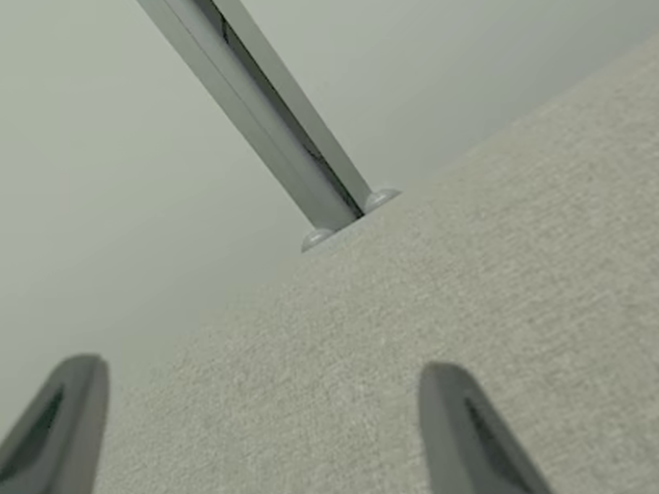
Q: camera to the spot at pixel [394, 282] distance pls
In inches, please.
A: 13.6 inches from the camera.
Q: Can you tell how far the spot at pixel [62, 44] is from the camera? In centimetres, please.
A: Roughly 67.0 centimetres from the viewpoint.
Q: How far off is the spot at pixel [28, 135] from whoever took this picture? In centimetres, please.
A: Estimated at 70.4 centimetres.
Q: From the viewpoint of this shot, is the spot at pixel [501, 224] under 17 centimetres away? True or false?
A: false
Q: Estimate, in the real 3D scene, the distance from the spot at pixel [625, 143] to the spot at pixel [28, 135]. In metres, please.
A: 0.541 metres or so.
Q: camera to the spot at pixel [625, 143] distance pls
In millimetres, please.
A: About 330 millimetres.
